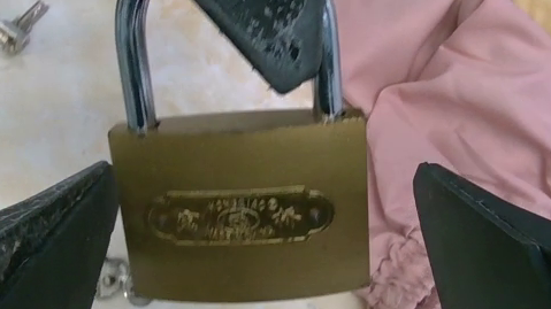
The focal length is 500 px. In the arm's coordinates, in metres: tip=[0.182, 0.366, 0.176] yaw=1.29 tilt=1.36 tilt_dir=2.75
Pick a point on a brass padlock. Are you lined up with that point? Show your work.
Brass padlock: at (242, 217)
Spot straight below the gripper: (270, 173)
Gap right in the image: about -0.014 m
Gap up in the image: about -0.017 m
Image right, in the arm's axes = (cos(yaw), sin(yaw)) = (cos(1.29), sin(1.29)) = (0.277, 0.961)
Image up, in the arm's axes = (-sin(yaw), cos(yaw)) = (-0.961, 0.277)
Move = gap right * image right + gap up * image up = -0.014 * (0.277, 0.961) + (-0.017) * (-0.961, 0.277) = (0.012, -0.018) m
Goal = tip + move = (0.182, 0.366) + (0.012, -0.018) = (0.194, 0.348) m
Length of the move = sqrt(0.012^2 + (-0.018)^2) = 0.022 m
Lined up (within 0.02 m)? 0.022 >= 0.02, so no
